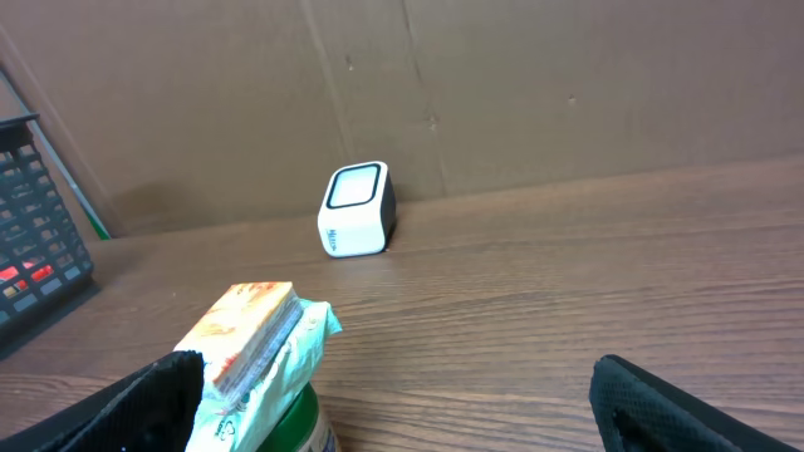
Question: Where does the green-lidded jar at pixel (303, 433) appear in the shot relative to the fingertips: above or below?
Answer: Below.

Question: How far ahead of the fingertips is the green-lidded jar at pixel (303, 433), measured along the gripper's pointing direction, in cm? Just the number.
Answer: 8.9

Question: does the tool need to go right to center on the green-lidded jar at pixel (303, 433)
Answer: No.

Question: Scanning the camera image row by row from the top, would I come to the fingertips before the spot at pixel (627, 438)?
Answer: Yes.

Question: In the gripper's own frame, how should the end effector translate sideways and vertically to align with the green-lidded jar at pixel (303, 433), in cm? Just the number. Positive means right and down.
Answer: [-5.5, 13.5]

